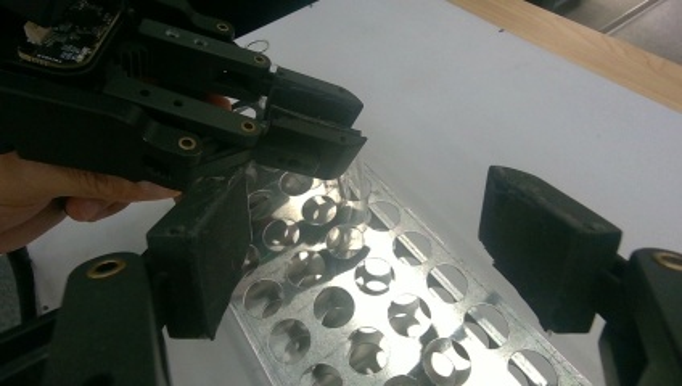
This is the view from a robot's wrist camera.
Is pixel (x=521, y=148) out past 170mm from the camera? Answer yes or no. Yes.
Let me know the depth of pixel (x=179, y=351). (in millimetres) 219
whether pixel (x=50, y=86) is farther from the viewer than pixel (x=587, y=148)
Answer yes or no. No.
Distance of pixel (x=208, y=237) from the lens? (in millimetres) 74
